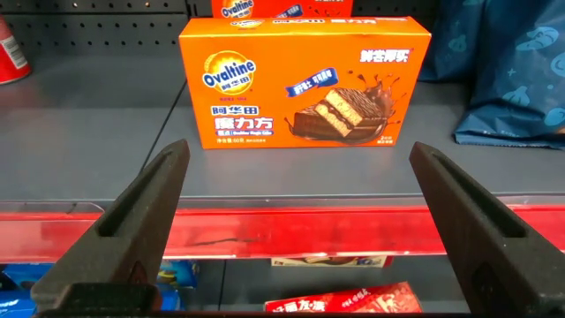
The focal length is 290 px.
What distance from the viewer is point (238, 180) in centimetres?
24.3

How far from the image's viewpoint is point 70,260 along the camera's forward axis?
6.6cm

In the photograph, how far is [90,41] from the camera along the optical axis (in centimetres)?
44.2

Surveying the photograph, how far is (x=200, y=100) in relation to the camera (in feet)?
0.790

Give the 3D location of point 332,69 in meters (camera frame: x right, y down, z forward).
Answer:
(0.040, -0.070, 0.227)

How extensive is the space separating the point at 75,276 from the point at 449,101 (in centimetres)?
38.5

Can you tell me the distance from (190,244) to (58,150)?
16.6cm

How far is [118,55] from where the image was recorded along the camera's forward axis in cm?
43.9

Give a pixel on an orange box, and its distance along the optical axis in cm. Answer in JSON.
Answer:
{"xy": [305, 84], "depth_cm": 23.4}

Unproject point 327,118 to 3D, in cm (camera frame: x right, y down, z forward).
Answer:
(4.1, -3.4, 25.5)

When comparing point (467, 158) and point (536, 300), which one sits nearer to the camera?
point (536, 300)

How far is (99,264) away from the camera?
0.066 meters

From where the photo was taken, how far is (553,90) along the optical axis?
0.816 ft

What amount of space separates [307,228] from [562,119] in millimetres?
242

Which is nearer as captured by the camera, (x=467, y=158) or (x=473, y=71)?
(x=467, y=158)

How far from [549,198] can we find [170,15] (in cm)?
48.9

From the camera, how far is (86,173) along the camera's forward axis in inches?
9.97

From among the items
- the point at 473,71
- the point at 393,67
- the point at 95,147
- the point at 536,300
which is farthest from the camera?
the point at 473,71
